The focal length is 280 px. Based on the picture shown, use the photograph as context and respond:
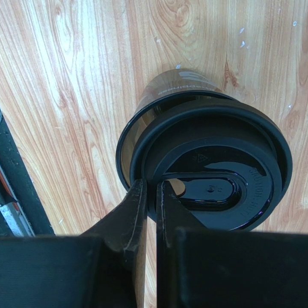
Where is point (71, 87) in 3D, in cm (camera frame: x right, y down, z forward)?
(-7.1, -5.7, 23.4)

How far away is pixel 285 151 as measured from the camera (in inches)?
5.55

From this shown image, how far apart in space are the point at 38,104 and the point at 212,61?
0.154m

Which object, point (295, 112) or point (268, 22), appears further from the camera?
point (295, 112)

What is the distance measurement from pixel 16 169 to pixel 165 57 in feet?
0.662

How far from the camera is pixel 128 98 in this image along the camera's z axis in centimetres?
24.1

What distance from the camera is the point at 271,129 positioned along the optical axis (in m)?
0.136

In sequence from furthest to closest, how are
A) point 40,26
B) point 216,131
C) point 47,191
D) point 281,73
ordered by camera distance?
point 47,191 → point 281,73 → point 40,26 → point 216,131

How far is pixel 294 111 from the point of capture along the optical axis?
9.84 inches

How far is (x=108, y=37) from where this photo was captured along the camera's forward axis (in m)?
0.213

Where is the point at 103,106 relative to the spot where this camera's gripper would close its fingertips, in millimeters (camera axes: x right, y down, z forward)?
(-43, -59, 95)

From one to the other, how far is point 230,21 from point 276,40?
40 mm

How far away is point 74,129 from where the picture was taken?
256 mm

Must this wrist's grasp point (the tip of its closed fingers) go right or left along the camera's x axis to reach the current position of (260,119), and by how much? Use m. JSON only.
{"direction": "right", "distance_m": 0.054}

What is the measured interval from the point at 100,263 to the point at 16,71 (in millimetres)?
231

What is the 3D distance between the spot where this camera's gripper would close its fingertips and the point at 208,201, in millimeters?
33

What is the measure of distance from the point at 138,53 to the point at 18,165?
0.181 meters

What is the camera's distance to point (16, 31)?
0.209m

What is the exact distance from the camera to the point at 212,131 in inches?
5.07

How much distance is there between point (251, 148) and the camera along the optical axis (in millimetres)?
129

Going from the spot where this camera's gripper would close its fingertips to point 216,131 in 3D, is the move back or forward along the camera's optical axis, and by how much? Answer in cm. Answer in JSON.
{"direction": "back", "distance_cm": 2.1}

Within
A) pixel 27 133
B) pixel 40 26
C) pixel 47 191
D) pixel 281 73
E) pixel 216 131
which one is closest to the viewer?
pixel 216 131

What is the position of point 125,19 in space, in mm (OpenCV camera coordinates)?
(-21, -102, 206)

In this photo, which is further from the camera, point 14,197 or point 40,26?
point 14,197

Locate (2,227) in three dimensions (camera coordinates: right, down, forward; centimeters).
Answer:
(-17.9, 8.7, 32.3)

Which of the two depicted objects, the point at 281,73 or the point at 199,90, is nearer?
the point at 199,90

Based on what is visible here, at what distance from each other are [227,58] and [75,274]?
0.223 meters
